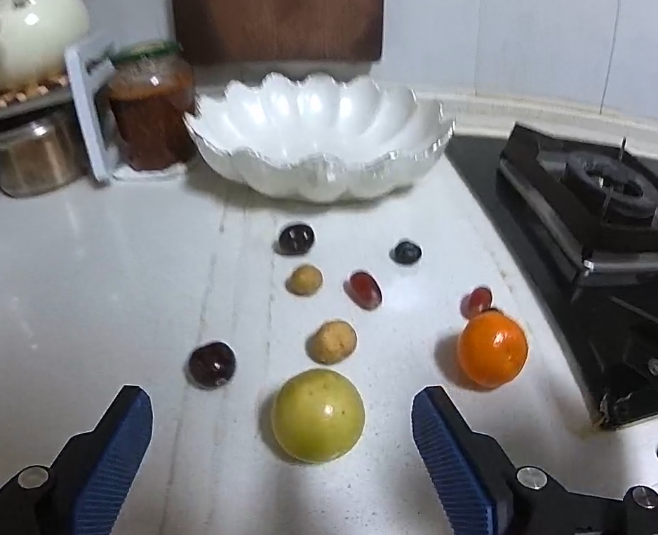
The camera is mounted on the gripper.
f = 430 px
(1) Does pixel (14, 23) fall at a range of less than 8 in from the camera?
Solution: Nope.
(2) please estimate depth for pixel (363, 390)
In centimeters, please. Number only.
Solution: 24.8
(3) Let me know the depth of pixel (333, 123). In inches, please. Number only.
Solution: 21.2
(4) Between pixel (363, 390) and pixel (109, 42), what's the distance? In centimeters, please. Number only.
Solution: 49.3
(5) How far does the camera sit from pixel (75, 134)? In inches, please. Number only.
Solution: 16.6
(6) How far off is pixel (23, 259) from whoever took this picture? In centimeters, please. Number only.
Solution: 33.6
